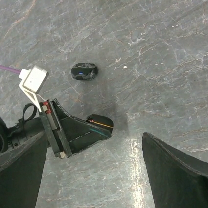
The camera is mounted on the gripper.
**Need to know how long the small black rounded earbud at column 84, row 71 is before moving on.**
about 6.4 cm

**How far should the jaws open to grab the small black rounded earbud at column 84, row 71?**
about 3.8 cm

**Need depth of the small black rounded earbud at column 84, row 71 from the camera.**
about 42.2 cm

